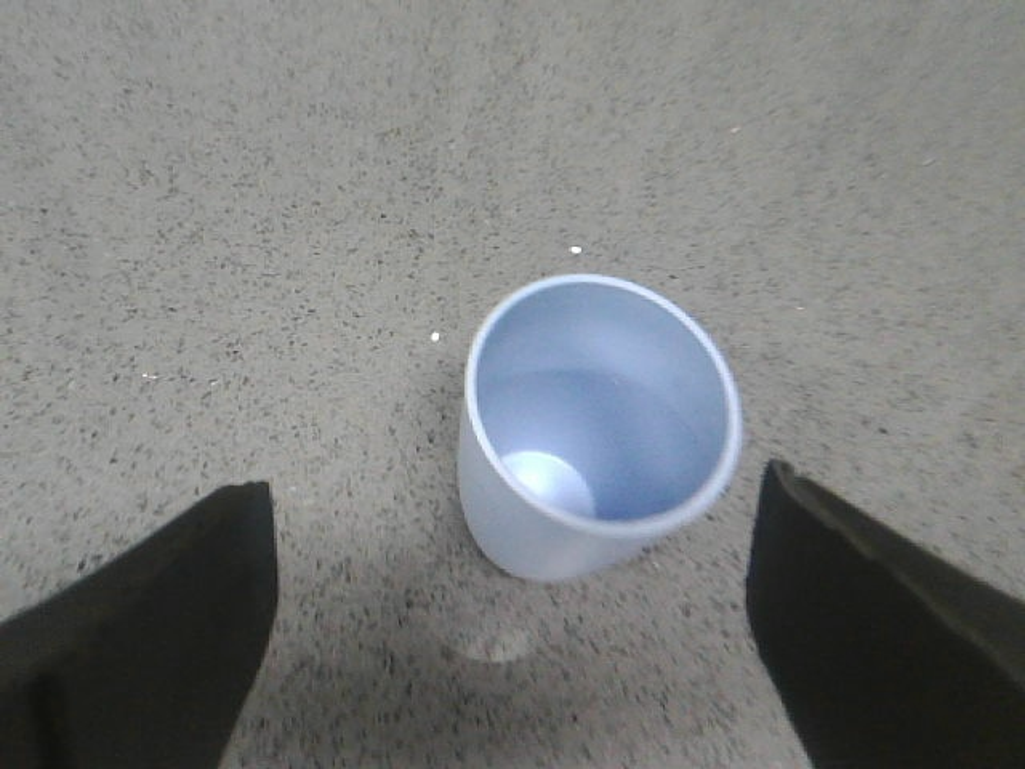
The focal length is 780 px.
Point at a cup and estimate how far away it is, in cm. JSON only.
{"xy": [599, 428], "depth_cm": 29.2}
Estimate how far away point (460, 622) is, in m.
0.282
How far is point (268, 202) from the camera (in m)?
0.358
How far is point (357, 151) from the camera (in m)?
0.382
